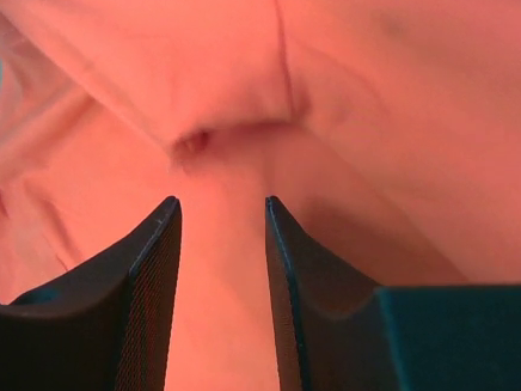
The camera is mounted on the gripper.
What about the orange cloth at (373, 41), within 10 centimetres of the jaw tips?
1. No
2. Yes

2

